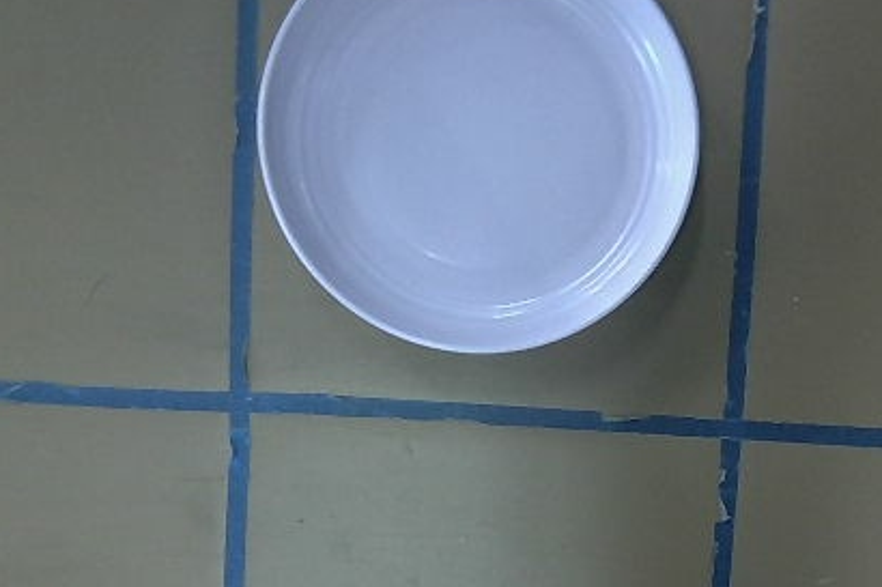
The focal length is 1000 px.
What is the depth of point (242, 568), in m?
0.500
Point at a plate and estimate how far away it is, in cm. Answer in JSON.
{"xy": [482, 123], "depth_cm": 48.0}
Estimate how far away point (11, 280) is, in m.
0.485
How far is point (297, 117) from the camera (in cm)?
46.5
